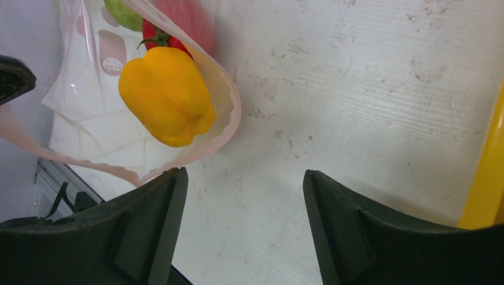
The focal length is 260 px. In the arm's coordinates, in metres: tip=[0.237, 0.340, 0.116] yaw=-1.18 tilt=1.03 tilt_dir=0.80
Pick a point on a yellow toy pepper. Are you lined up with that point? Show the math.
Yellow toy pepper: at (163, 90)
Going straight down, the gripper lands at: (310, 164)
Offset right in the picture: about -0.088 m
Offset up in the picture: about 0.061 m
Picture right, in the arm's axes = (cos(yaw), sin(yaw)) = (cos(-1.18), sin(-1.18)) = (0.381, -0.925)
Picture up, in the arm's axes = (-sin(yaw), cos(yaw)) = (0.925, 0.381)
Move = offset right * picture right + offset up * picture up = -0.088 * (0.381, -0.925) + 0.061 * (0.925, 0.381) = (0.023, 0.105) m
Target = tip + move = (0.237, 0.340) + (0.023, 0.105) = (0.260, 0.445) m
Length of the move = sqrt(0.023^2 + 0.105^2) = 0.107 m
Lined up (within 0.02 m)? 0.107 >= 0.02, so no
